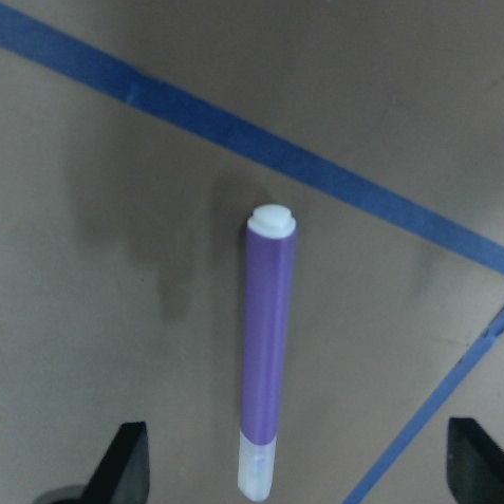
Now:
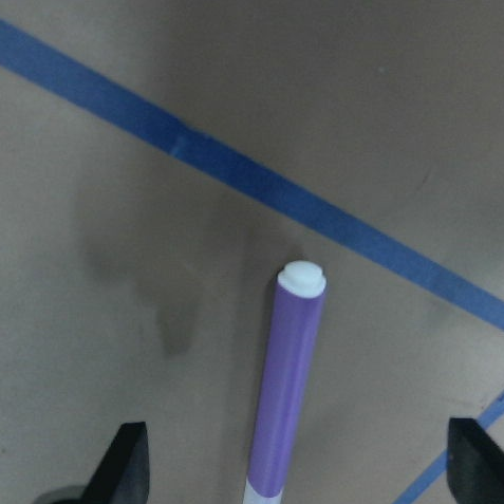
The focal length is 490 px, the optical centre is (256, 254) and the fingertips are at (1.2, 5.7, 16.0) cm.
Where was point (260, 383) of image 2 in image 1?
[242, 332]
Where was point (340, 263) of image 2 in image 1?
[309, 205]
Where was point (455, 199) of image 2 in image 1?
[418, 130]
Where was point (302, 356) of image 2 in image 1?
[279, 299]
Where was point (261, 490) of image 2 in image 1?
[254, 439]
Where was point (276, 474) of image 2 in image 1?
[267, 422]
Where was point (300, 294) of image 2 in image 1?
[271, 236]
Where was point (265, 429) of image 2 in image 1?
[251, 377]
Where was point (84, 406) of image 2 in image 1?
[72, 367]
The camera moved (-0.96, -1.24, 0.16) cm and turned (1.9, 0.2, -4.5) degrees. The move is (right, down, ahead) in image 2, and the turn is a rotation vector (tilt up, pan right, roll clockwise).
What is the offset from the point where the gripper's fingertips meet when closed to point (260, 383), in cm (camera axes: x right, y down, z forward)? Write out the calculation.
Same point in image 1: (242, 332)
Lens distortion: small
With the camera's turn undone = (242, 332) rotated by (-1.9, -0.2, 4.5) degrees = (233, 347)
Shift in y = 347 − 383 = -36 px
Pixels from centre = 347 − 254 = 93 px
Depth = (focal length × move down − pixels from centre × move ahead) ÷ shift = (490 × (-1.24) − 93 × 0.16) ÷ (-36) = (-607.6 − 14.88) ÷ (-36) = -622.48 ÷ (-36) = 17.3 cm
Right of the camera = (x − centre x) × depth ÷ focal length = (260 − 256) × 17.3 ÷ 490 = 0.1 cm
Down from the camera = (y − centre y) × depth ÷ focal length = (383 − 254) × 17.3 ÷ 490 = 4.6 cm
From the fingertips = (right, down, depth) − fingertips = (0.1, 4.6, 17.3) − (1.2, 5.7, 16.0) = (-1.1, -1.1, 1.3) cm
Would the fingertips close on that exact spot? maybe
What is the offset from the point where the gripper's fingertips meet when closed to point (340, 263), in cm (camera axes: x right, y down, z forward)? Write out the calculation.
Same point in image 1: (309, 205)
Lens distortion: small
With the camera's turn undone = (309, 205) rotated by (-1.9, -0.2, 4.5) degrees = (310, 226)
Shift in y = 226 − 263 = -37 px
Pixels from centre = 226 − 254 = -28 px
Depth = (focal length × move down − pixels from centre × move ahead) ÷ shift = (490 × (-1.24) − (-28) × 0.16) ÷ (-37) = (-607.6 − (-4.48)) ÷ (-37) = -603.12 ÷ (-37) = 16.3 cm
Right of the camera = (x − centre x) × depth ÷ focal length = (340 − 256) × 16.3 ÷ 490 = 2.8 cm
Down from the camera = (y − centre y) × depth ÷ focal length = (263 − 254) × 16.3 ÷ 490 = 0.3 cm
From the fingertips = (right, down, depth) − fingertips = (2.8, 0.3, 16.3) − (1.2, 5.7, 16.0) = (1.6, -5.4, 0.3) cm
Would the fingertips close on that exact spot? no
